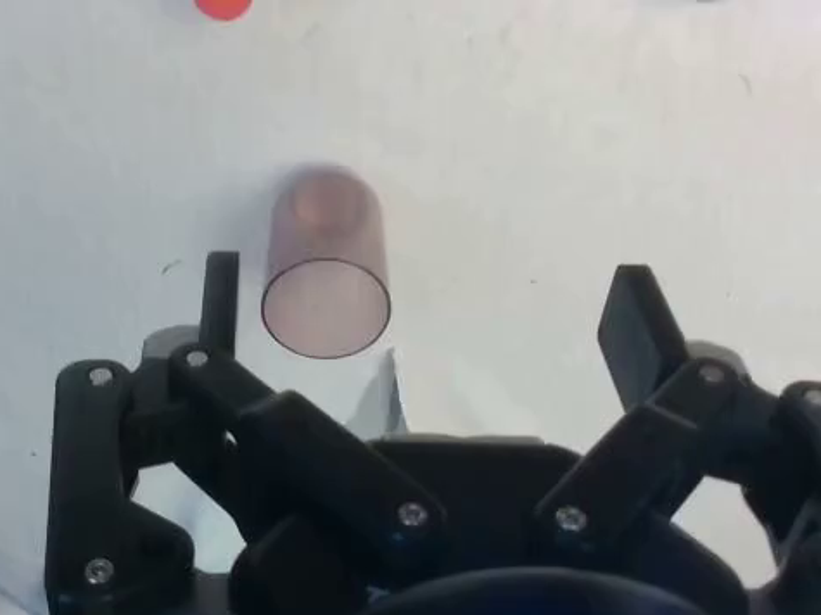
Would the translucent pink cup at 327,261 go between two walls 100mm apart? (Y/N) Y
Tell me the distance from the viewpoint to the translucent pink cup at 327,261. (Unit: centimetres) roughly 53.2cm
